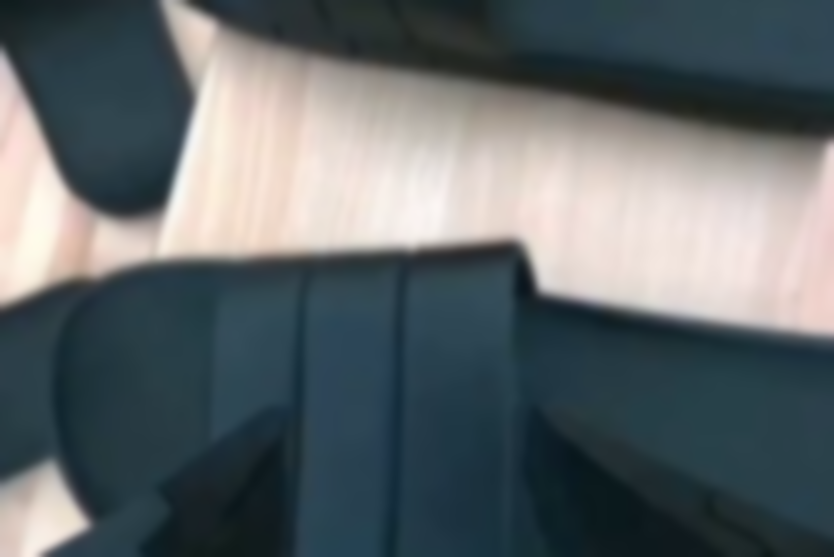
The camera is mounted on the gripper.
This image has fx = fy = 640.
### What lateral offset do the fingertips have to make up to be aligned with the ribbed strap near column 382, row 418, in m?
left 0.002 meters

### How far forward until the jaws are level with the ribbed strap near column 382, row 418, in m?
0.035 meters

